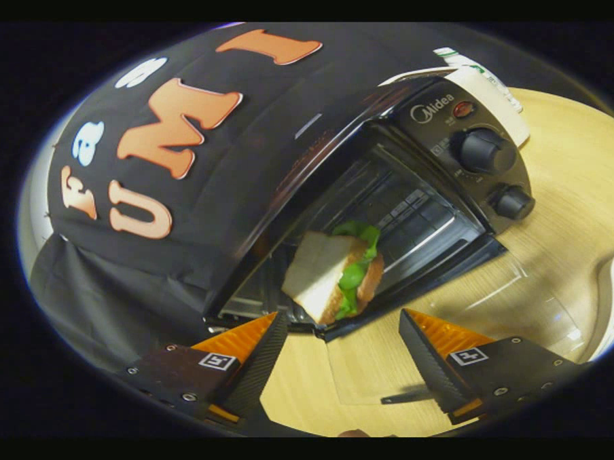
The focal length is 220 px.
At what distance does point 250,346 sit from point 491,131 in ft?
0.627

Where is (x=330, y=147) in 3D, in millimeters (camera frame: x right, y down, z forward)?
(11, -51, 112)

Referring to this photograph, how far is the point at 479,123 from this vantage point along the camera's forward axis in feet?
0.274

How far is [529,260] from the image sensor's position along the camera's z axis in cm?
12.4

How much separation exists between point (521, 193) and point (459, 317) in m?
0.146

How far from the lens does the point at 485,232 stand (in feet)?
0.511

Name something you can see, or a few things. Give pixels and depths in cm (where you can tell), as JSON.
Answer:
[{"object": "toaster oven", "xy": [335, 155], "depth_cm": 11.2}, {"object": "light wood bench", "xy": [579, 182]}]

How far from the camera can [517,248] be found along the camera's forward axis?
0.454 ft

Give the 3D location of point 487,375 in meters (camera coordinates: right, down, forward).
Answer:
(0.060, 0.058, 0.040)

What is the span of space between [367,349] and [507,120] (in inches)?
14.43

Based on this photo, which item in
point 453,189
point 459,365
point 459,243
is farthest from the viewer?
point 459,243

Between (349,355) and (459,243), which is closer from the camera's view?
(459,243)

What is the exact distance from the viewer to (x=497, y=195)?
0.118 meters

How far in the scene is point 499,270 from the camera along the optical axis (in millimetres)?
148

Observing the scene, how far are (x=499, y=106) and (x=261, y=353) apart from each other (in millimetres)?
316

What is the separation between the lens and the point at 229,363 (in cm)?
7.1

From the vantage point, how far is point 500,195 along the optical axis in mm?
119

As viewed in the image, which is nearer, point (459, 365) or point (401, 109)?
point (459, 365)
